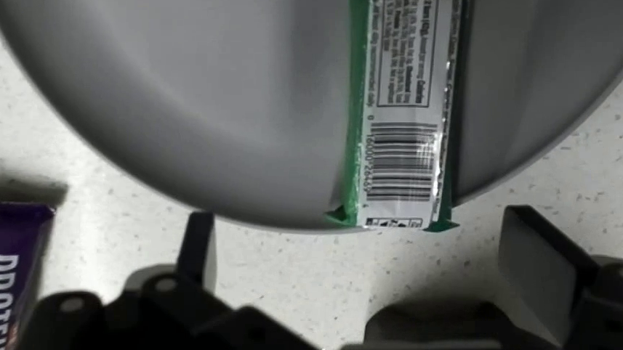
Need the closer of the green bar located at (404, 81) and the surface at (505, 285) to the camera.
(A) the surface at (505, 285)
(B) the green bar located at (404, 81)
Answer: B
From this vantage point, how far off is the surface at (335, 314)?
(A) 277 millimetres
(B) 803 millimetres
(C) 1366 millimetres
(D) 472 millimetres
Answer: A
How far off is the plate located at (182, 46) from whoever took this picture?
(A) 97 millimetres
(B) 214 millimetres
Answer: B
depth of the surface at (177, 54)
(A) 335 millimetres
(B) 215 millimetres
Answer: B
